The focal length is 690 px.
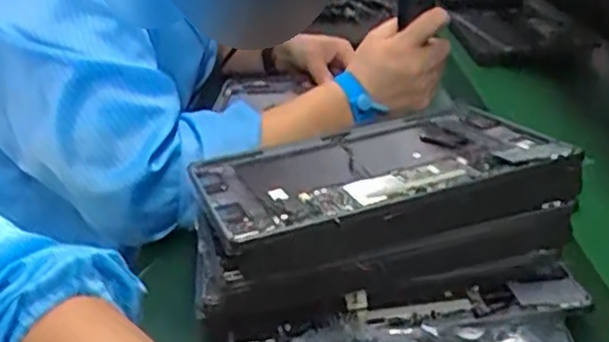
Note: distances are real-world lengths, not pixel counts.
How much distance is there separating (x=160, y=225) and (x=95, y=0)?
198 millimetres

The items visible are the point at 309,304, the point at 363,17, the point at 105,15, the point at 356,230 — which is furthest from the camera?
the point at 363,17

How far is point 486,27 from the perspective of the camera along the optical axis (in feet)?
3.55

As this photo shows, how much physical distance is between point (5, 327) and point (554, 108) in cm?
83.9

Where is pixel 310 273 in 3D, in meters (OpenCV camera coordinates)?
(0.004, 0.063, 0.424)

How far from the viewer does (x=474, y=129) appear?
0.55m

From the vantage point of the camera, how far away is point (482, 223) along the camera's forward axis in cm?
45.3

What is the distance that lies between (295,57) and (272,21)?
57 mm

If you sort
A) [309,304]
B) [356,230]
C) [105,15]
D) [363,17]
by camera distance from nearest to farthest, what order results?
[356,230]
[309,304]
[105,15]
[363,17]

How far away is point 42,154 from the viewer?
1.977 feet

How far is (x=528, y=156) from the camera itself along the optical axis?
47.2cm

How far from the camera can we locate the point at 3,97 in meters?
0.62

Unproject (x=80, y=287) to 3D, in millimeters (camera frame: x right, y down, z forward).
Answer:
(-106, 55, 330)

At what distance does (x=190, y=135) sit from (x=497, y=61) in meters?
0.59

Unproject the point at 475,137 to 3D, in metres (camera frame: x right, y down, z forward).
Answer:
(0.133, -0.026, 0.528)

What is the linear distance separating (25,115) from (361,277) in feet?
1.09

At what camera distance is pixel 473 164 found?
48.5cm

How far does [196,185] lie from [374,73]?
10.73 inches

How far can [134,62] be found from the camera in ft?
1.98

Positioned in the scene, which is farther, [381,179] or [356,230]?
[381,179]

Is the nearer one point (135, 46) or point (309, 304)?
point (309, 304)

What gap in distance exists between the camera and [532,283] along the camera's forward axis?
48.8 cm

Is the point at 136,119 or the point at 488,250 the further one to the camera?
the point at 136,119
